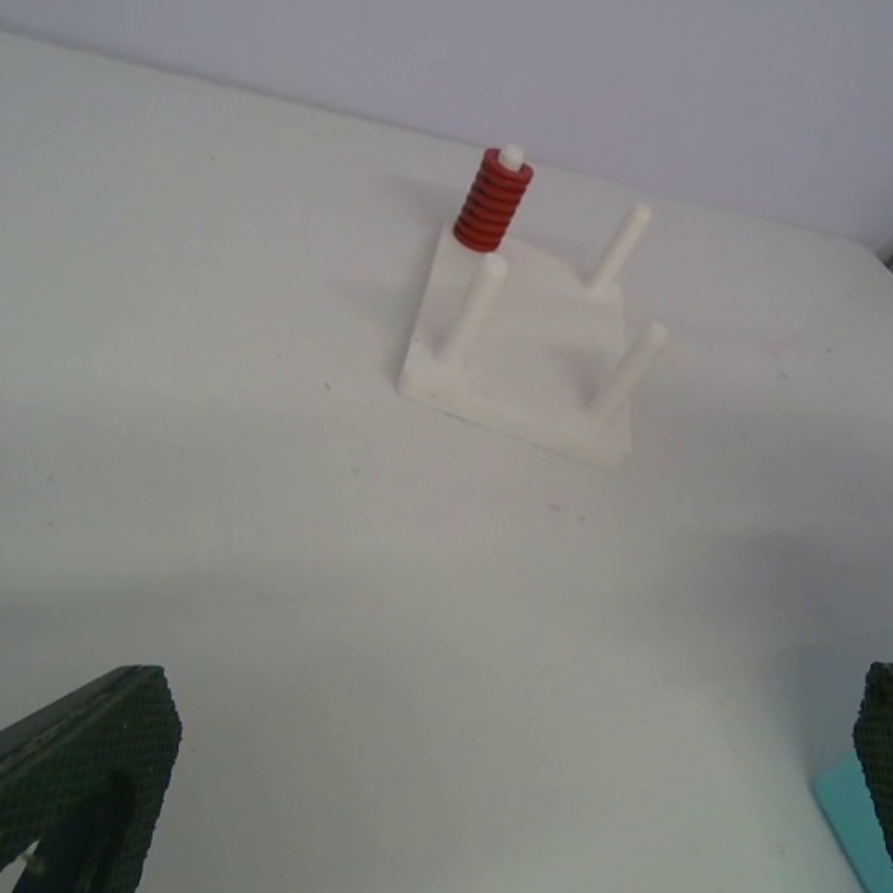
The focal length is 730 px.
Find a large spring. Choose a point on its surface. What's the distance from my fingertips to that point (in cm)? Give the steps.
Where the fingertips would meet: at (509, 716), depth ≈ 9.5 cm
Large spring: at (503, 175), depth ≈ 39.4 cm
Ahead = object depth - fingertip depth = 39.4 - 9.5 = 29.9 cm
Right of the fingertips ≈ -0.1 cm
Down from the fingertips ≈ -18.5 cm
Total distance = √(ahead² + right² + down²) = √(29.9² + (-0.1)² + (-18.5)²) = 35.2 cm
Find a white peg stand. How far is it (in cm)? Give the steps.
Location: (529, 376)
Edges: (422, 308), (637, 380)
Span in pixels = √((637 - 422)² + (380 - 308)²) = 227 px
Actual span ≈ 11.5 cm
Depth = focal length · actual span / span in pixels = 730 · 11.5 / 227 = 37.0 cm
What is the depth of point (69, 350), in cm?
28.4
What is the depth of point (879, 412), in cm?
53.1
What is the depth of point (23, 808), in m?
0.069
